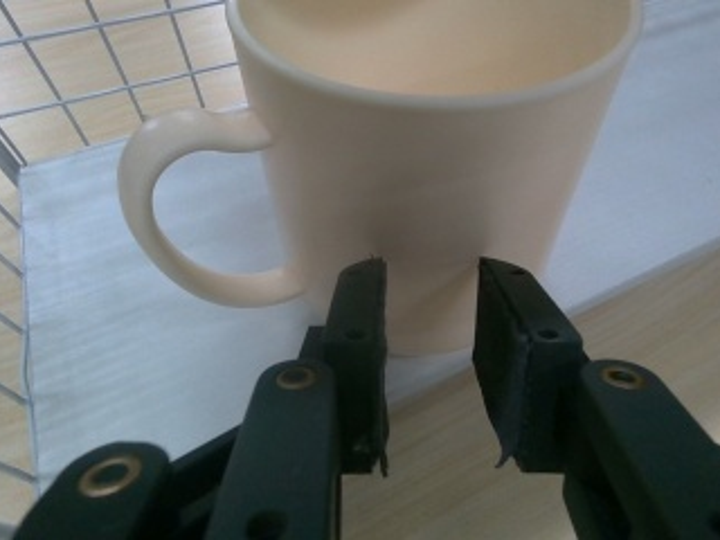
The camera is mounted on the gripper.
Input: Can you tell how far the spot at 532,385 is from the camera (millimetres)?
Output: 74 mm
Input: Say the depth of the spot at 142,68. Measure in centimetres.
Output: 27 cm
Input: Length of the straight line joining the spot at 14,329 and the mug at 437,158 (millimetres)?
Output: 153 mm
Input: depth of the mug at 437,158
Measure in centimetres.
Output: 8 cm
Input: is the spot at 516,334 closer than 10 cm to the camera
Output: Yes
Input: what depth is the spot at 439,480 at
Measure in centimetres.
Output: 14 cm
